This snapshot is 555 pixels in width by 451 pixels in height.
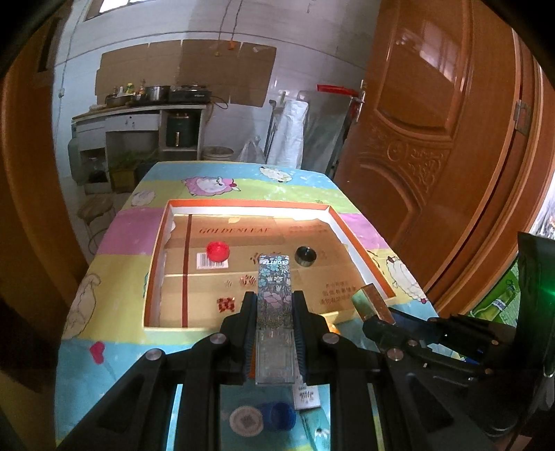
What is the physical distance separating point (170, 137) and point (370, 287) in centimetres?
174.8

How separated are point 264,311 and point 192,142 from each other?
170.6 centimetres

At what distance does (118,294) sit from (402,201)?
2.678 feet

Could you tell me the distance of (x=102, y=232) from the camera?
1072 mm

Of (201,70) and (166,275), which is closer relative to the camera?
(166,275)

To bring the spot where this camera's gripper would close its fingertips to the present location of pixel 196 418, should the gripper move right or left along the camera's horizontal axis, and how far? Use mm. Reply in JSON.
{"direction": "left", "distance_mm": 21}

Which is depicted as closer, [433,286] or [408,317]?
[408,317]

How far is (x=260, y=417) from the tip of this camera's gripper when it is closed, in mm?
112

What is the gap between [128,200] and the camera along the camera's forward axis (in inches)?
13.78

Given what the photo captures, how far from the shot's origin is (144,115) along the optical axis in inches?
43.93

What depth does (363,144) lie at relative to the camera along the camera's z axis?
887 millimetres

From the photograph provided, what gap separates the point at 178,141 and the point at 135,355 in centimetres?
167.7

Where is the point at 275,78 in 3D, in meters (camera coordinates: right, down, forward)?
(0.000, -1.551, 1.580)

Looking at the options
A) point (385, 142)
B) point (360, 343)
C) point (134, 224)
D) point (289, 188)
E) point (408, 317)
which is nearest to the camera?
point (408, 317)

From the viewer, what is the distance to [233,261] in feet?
0.912

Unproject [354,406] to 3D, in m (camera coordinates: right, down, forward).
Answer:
(0.023, 0.047, 0.044)

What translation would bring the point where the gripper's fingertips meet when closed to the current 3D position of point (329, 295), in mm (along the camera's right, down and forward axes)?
(72, 35, 139)

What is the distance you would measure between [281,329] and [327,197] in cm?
46.3

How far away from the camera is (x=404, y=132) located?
0.612 meters

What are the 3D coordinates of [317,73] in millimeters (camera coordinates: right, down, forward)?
(425, -1683, 1596)

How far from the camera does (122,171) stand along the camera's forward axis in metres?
1.361

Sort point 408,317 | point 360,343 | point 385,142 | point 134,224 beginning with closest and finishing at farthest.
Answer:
point 408,317
point 360,343
point 134,224
point 385,142

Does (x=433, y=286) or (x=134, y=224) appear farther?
(x=433, y=286)

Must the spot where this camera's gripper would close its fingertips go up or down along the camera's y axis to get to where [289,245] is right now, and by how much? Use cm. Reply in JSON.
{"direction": "up", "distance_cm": 3.1}

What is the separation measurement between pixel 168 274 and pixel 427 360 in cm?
27.0

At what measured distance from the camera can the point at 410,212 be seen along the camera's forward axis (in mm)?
620

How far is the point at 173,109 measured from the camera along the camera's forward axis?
1214mm
